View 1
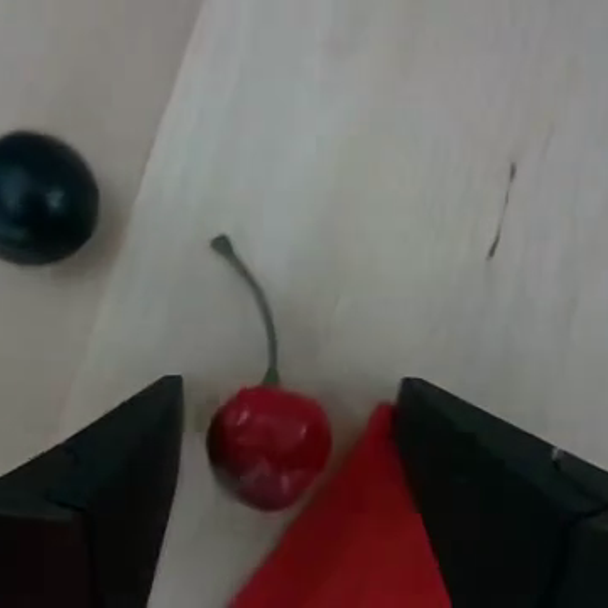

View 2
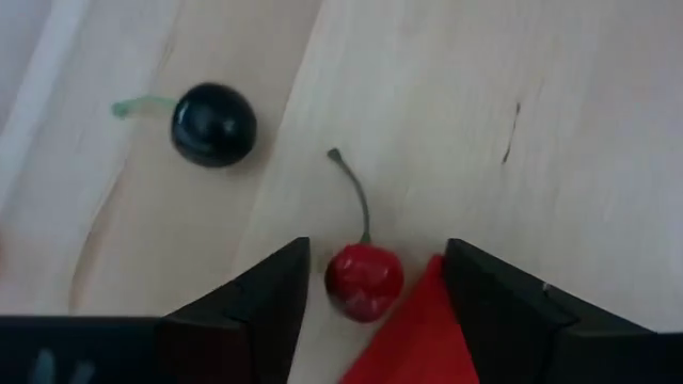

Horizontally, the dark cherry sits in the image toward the left.
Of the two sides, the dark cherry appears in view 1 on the left.
